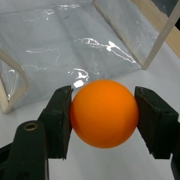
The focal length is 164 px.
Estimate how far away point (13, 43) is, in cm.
28.0
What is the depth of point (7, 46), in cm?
27.4
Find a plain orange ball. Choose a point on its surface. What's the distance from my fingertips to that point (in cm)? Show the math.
Where the fingertips would meet: at (102, 99), depth ≈ 11.2 cm
Plain orange ball: at (103, 113), depth ≈ 8.1 cm
Ahead = object depth - fingertip depth = 8.1 - 11.2 = -3.1 cm
Right of the fingertips ≈ -0.2 cm
Down from the fingertips ≈ 0.5 cm
Distance = √(ahead² + right² + down²) = √((-3.1)² + (-0.2)² + 0.5²) = 3.1 cm
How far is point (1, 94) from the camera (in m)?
0.225
